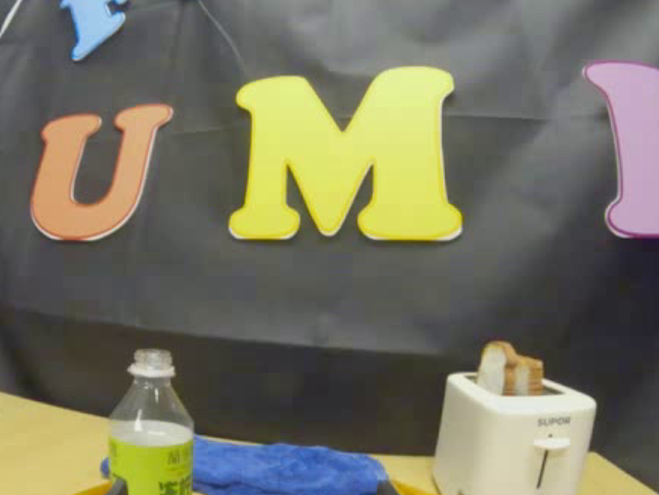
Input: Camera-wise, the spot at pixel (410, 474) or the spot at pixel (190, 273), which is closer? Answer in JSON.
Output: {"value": "spot at pixel (410, 474)"}
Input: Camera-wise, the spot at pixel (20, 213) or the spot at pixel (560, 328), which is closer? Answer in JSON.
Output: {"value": "spot at pixel (560, 328)"}
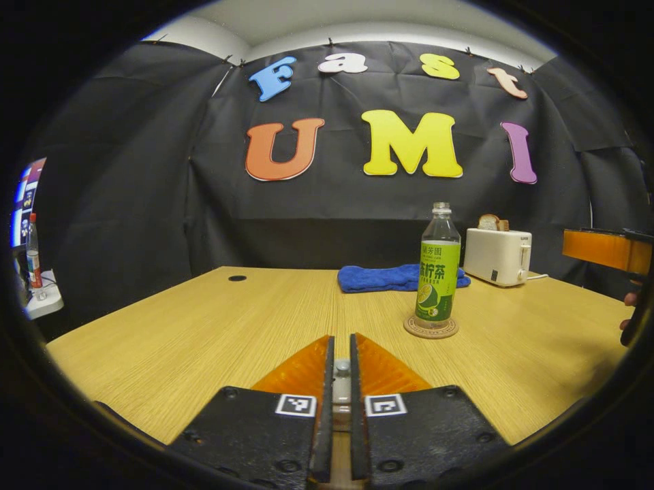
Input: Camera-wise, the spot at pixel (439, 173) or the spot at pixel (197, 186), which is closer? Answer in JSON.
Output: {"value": "spot at pixel (439, 173)"}
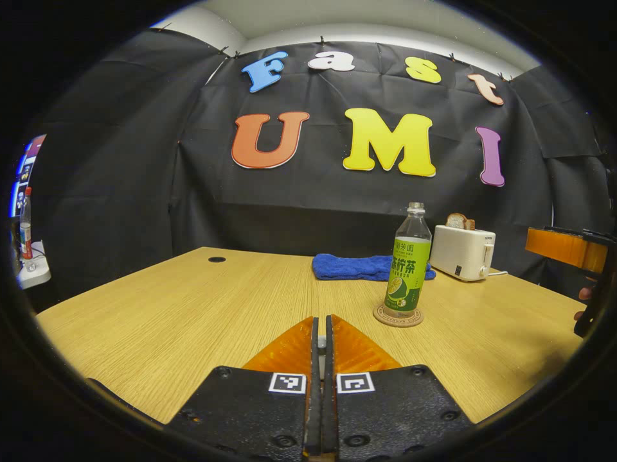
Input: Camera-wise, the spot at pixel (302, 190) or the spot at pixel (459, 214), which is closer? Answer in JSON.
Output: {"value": "spot at pixel (459, 214)"}
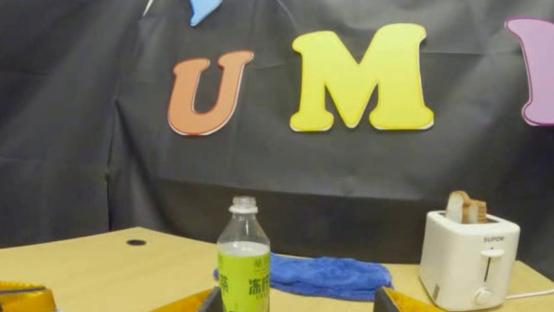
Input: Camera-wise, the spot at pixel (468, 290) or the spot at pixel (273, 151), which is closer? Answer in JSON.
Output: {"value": "spot at pixel (468, 290)"}
